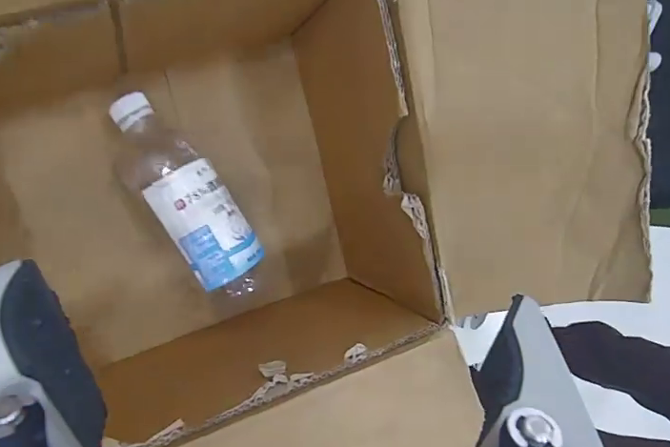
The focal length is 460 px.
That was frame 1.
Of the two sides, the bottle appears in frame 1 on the left.
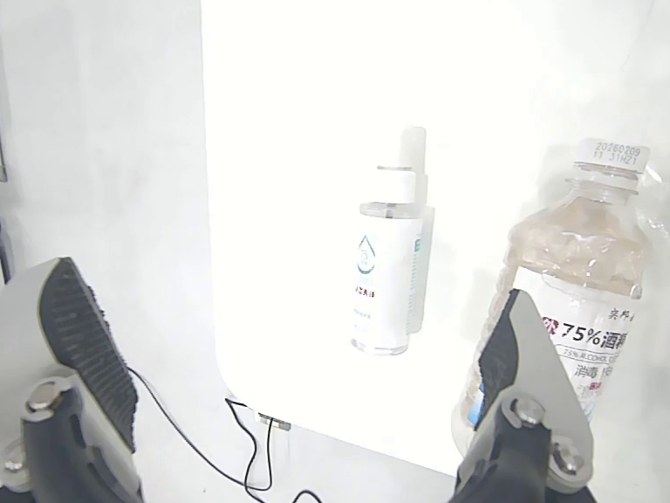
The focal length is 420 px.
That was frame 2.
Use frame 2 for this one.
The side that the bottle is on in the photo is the right.
